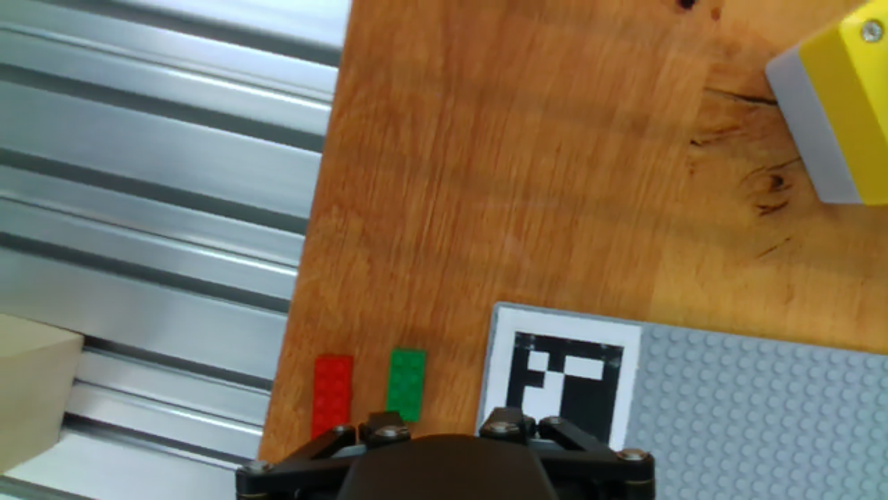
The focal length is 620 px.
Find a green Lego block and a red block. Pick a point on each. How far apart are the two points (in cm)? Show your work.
Green Lego block: at (408, 360), depth ≈ 28.9 cm
Red block: at (330, 409), depth ≈ 29.1 cm
Difference in the image plane ≈ 4.3 cm
Depth difference = 29.1 − 28.9 = 0.2 cm
Straight-line distance = √(difference in the image plane² + depth difference²) = √(4.3² + 0.2²) = 4.3 cm
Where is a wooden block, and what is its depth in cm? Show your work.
Pixel: (42, 347)
Opposite edges: (41, 324), (41, 452)
Span in pixels = 452 − 324 = 128 px
Physical span ≈ 6.1 cm
Depth = focal length × physical span / span in pixels = 620 × 6.1 / 128 = 29.5 cm
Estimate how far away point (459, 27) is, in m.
0.28
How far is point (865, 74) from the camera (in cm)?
21.5
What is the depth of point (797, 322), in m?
0.29
